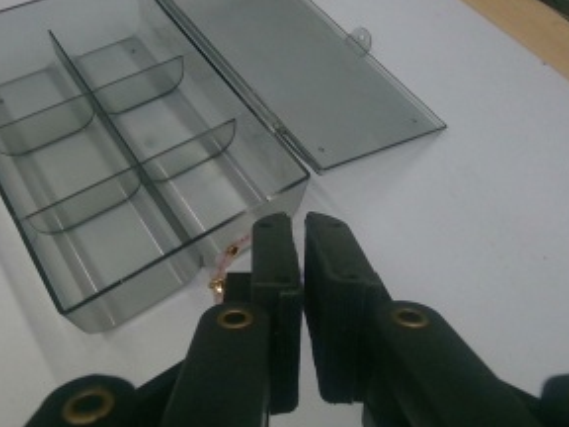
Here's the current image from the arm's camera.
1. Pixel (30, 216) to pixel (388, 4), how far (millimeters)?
312 millimetres.
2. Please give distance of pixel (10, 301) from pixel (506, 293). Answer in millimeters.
258 millimetres.
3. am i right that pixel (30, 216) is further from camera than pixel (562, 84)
No.
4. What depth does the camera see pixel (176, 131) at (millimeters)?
261 millimetres.
